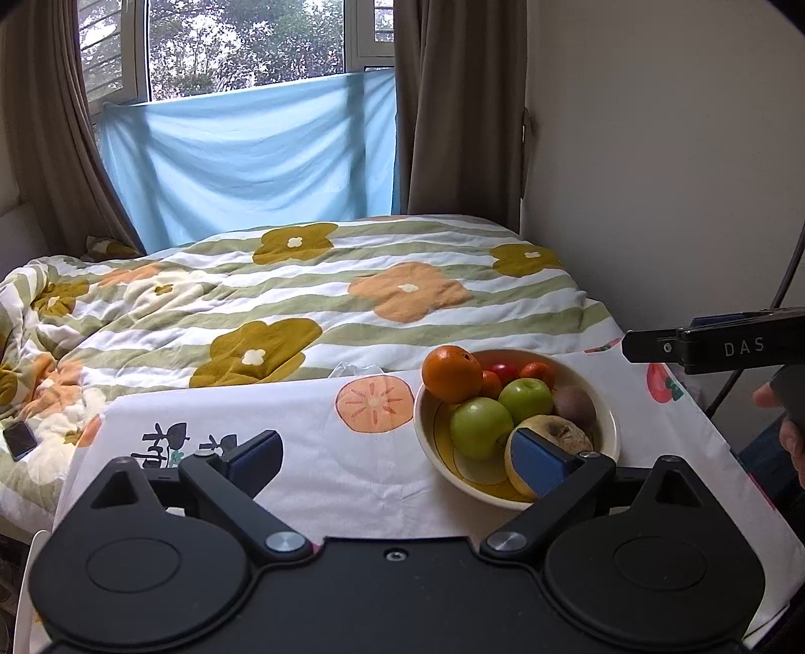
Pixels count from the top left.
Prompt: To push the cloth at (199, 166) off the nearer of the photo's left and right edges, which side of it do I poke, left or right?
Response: right

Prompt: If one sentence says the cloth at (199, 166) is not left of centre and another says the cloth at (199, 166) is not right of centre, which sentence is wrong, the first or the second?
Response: the first

